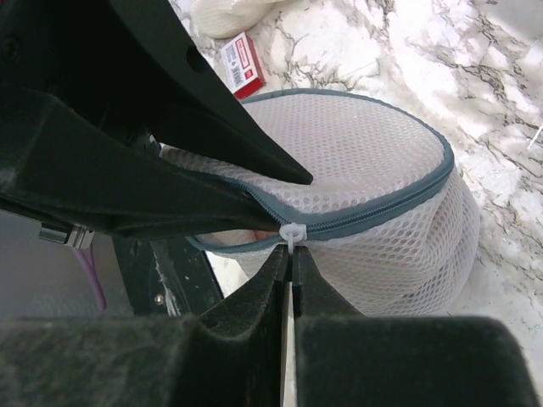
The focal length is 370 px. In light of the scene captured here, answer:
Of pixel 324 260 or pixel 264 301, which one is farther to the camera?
pixel 324 260

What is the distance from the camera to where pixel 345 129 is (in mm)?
179

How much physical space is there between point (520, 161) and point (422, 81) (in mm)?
102

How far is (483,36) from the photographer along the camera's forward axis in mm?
273

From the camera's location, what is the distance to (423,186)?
14.7 cm

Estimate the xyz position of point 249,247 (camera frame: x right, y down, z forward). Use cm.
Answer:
(-0.8, 1.8, 15.0)

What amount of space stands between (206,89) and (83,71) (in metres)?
0.035

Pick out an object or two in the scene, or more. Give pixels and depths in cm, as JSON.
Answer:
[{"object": "laundry bag", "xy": [352, 161], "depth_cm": 16.1}]

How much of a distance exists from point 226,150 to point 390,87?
8.70 inches

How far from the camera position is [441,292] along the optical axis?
0.189 meters

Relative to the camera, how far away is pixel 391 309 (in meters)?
0.183

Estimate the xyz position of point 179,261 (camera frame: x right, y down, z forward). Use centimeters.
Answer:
(-10.1, 6.5, 42.1)

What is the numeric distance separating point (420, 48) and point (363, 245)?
235 mm

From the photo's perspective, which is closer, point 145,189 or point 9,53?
point 9,53

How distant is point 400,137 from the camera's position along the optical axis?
0.173 meters

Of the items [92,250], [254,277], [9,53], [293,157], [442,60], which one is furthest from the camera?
[92,250]

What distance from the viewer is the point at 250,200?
14.7 cm

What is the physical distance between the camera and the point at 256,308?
83mm
